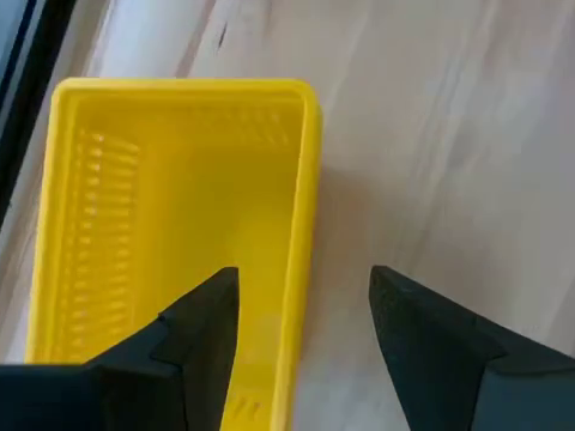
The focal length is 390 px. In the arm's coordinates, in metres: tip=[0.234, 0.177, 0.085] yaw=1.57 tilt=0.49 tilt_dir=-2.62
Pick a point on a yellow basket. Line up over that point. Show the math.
Yellow basket: at (182, 157)
Spot straight below the gripper: (343, 268)
Error right in the image ≈ -0.089 m
Error up in the image ≈ 0.063 m
Image right, in the arm's axes = (cos(yaw), sin(yaw)) = (cos(1.57), sin(1.57)) = (0.001, 1.000)
Image up, in the arm's axes = (-sin(yaw), cos(yaw)) = (-1.000, 0.001)
Move = error right × image right + error up × image up = -0.089 × (0.001, 1.000) + 0.063 × (-1.000, 0.001) = (-0.063, -0.089) m
Goal = tip + move = (0.234, 0.177) + (-0.063, -0.089) = (0.171, 0.088) m
Distance to move = √((-0.063)² + (-0.089)²) = 0.109 m
Lined up to begin with (within 0.02 m)? 0.109 ≥ 0.02, so no
